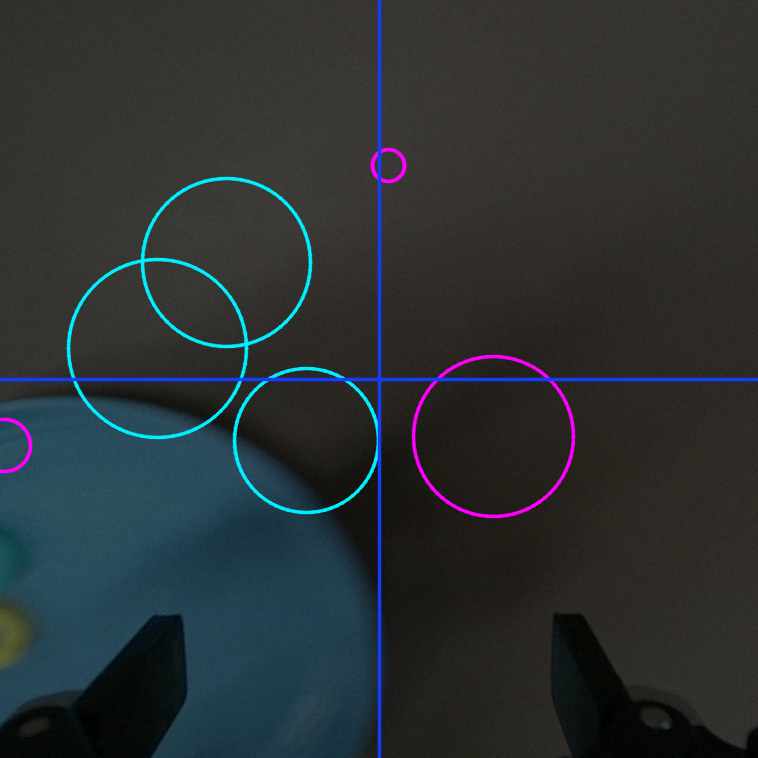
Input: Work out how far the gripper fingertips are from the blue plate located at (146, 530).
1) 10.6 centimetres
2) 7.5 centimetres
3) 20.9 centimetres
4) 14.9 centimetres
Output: 1
